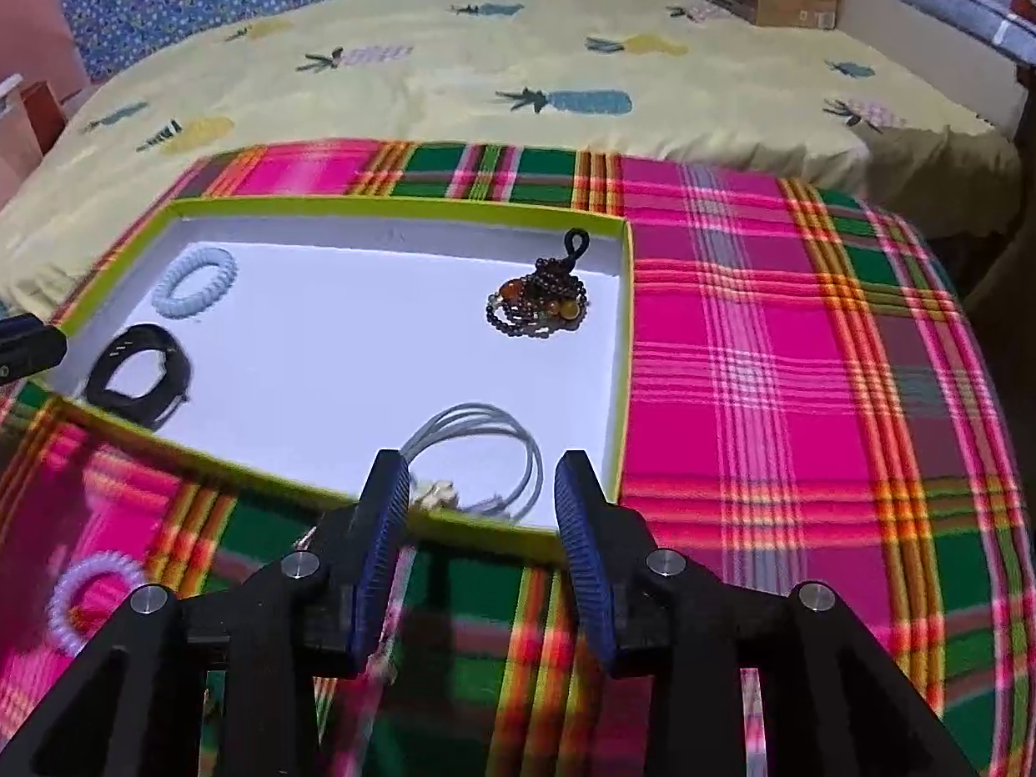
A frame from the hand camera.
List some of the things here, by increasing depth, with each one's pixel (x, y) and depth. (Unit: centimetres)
black hair tie: [149, 411], 19.6 cm
gray coiled cable: [465, 419], 19.6 cm
brown beaded bracelet: [540, 303], 21.8 cm
white shallow box: [344, 325], 23.5 cm
light blue spiral hair tie: [163, 300], 25.5 cm

